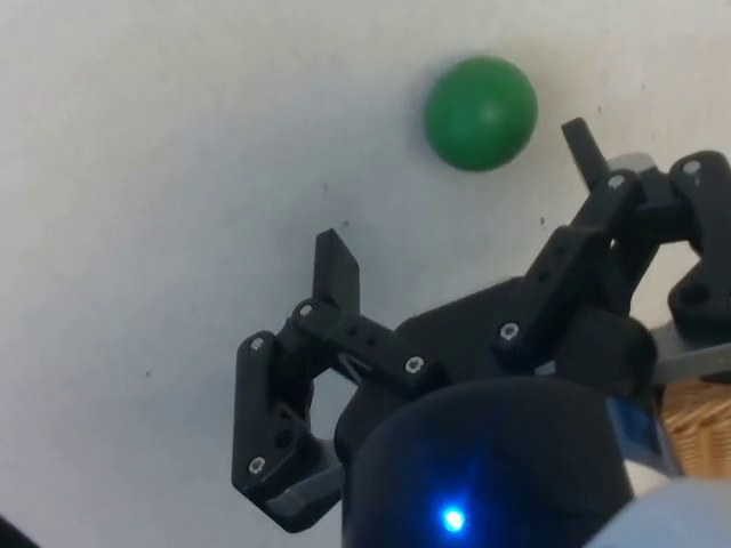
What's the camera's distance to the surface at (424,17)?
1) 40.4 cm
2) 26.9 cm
2
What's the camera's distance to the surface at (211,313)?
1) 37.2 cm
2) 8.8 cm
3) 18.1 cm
1
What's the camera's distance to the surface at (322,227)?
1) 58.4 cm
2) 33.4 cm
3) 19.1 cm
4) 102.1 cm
2
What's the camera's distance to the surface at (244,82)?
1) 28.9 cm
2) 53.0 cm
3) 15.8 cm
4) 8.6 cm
1
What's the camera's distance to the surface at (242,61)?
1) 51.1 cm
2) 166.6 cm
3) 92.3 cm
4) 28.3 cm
4
